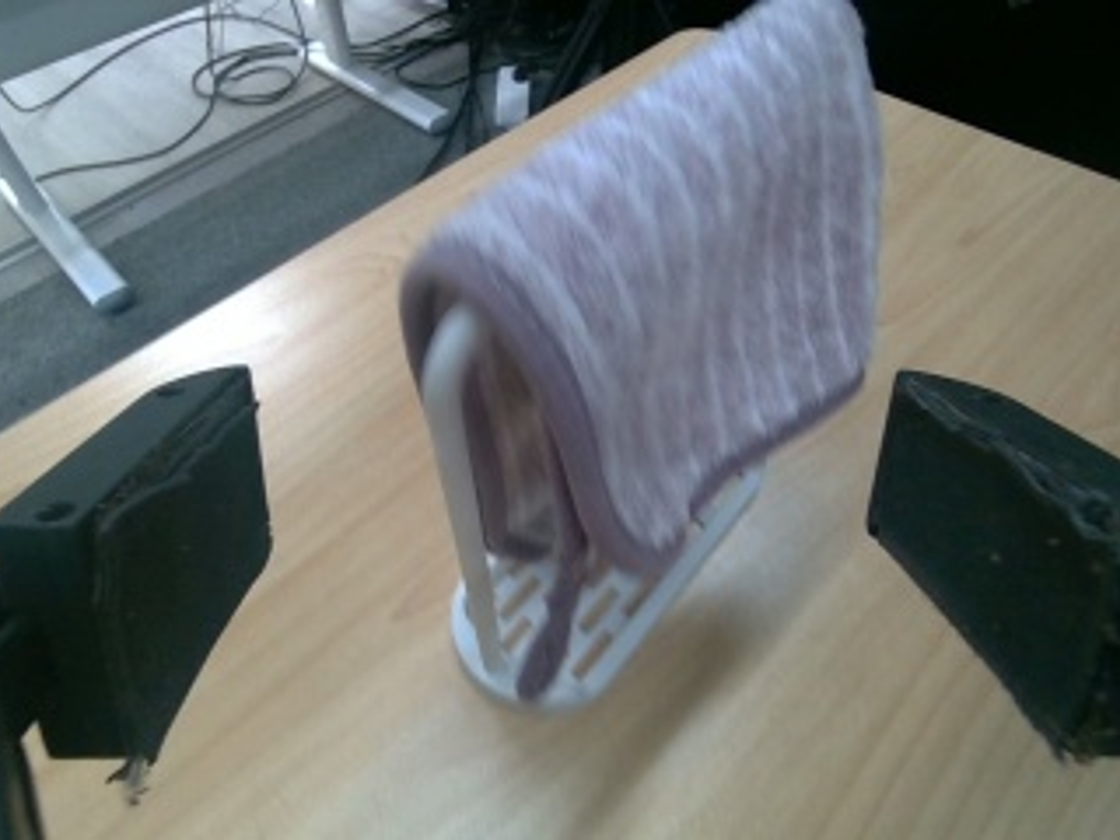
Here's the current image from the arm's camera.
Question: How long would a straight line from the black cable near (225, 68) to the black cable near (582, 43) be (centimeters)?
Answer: 95.6

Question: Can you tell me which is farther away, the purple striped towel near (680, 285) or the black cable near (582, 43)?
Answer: black cable

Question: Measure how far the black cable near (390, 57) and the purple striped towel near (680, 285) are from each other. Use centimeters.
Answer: 189.6

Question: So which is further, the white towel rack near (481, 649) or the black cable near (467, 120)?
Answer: black cable

